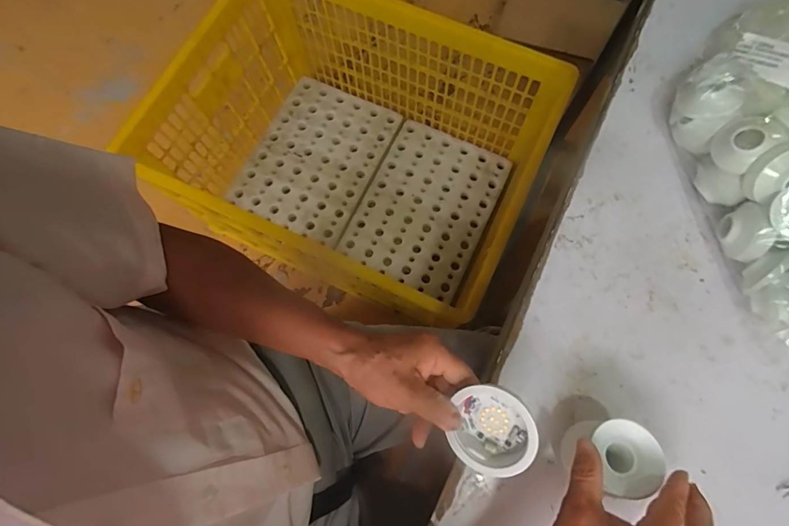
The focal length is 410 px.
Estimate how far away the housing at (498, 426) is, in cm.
33.1
